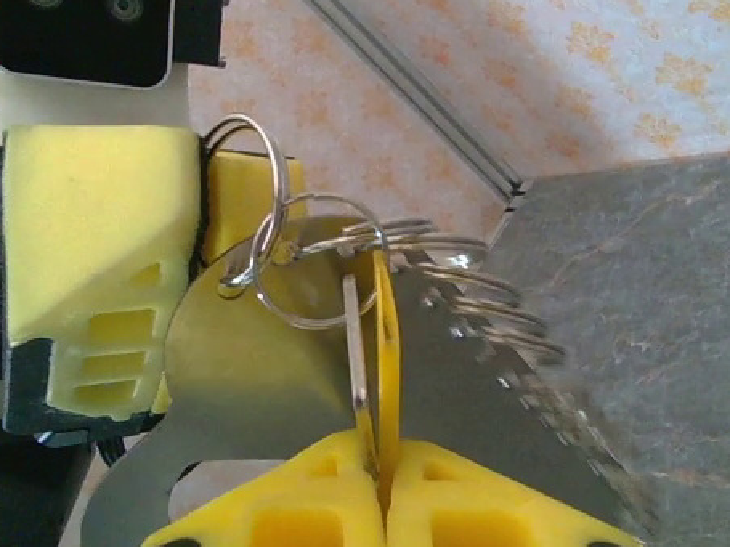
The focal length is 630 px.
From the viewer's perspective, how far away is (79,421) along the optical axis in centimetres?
12.4

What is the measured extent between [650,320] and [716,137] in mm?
205

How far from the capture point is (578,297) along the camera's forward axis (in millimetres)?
628

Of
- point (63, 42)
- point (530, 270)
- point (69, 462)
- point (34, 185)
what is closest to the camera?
point (34, 185)

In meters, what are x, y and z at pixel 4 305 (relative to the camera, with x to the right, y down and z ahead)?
(-0.055, 0.005, 0.098)

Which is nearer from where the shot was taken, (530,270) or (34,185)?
(34,185)

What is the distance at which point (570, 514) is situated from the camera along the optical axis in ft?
0.230

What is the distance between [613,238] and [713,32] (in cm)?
22.2

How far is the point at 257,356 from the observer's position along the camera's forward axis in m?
0.105

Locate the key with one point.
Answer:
[384,337]

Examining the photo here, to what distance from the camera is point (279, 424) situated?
0.111m

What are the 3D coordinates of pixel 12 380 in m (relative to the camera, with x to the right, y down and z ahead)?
(-0.057, 0.017, 0.104)

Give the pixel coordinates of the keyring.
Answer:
(496, 320)

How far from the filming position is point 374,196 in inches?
33.11

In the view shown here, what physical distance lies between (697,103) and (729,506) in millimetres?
364

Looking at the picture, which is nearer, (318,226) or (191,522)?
(191,522)

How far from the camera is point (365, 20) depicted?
0.787 m

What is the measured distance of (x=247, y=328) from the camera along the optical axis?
10.3 centimetres

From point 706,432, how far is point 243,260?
0.449 metres
